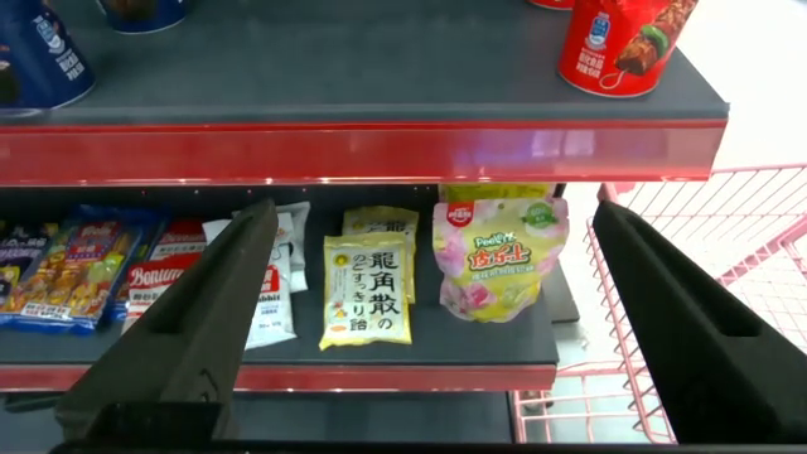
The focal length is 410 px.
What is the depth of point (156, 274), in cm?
65.2
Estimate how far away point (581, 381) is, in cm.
103.9
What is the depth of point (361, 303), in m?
0.646
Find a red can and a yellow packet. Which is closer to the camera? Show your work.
Red can: pixel (623, 32), depth ≈ 24.9 cm
Yellow packet: pixel (366, 257), depth ≈ 67.1 cm
Comparison: 24.9 < 67.1
Closer to the camera: red can
